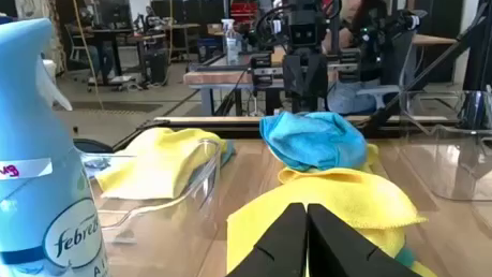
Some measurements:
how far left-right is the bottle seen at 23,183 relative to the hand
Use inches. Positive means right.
-5.3
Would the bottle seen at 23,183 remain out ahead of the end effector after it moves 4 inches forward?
no
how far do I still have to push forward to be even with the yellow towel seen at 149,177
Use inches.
14.8
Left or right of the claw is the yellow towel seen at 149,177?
left
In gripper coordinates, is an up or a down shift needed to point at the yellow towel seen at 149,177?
down
